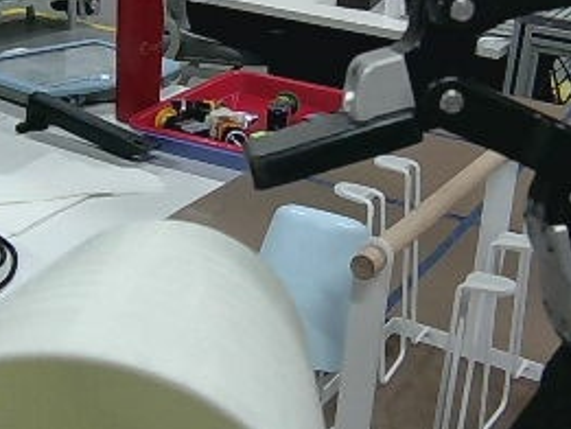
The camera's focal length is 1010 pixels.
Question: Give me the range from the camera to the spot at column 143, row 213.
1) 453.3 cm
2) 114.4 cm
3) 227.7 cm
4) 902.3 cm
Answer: 2

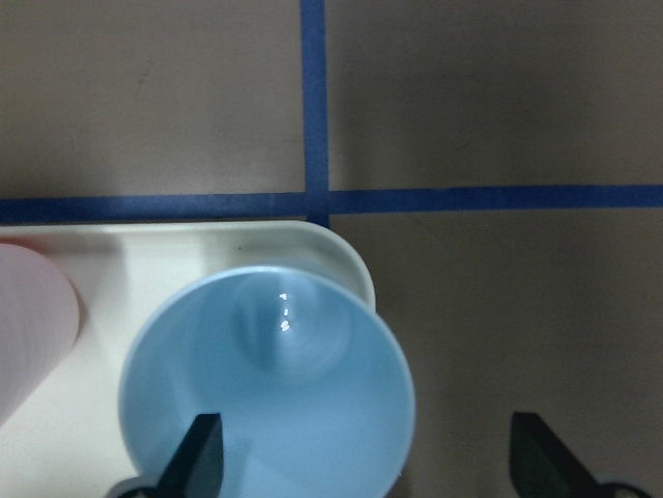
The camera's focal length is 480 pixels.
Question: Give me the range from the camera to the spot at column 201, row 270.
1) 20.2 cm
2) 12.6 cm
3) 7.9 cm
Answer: 1

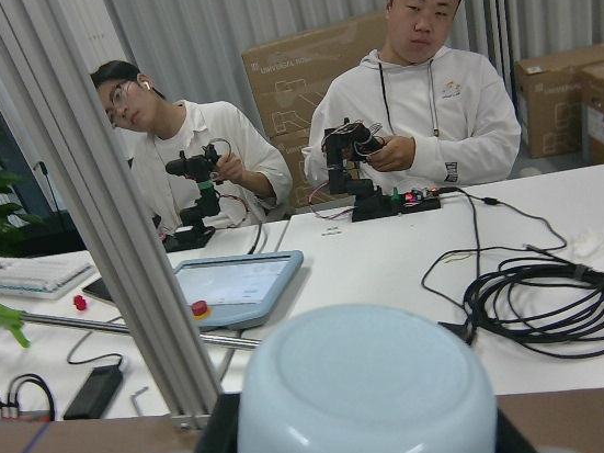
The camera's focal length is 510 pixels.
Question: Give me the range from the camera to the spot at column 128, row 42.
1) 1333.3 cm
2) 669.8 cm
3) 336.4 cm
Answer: 3

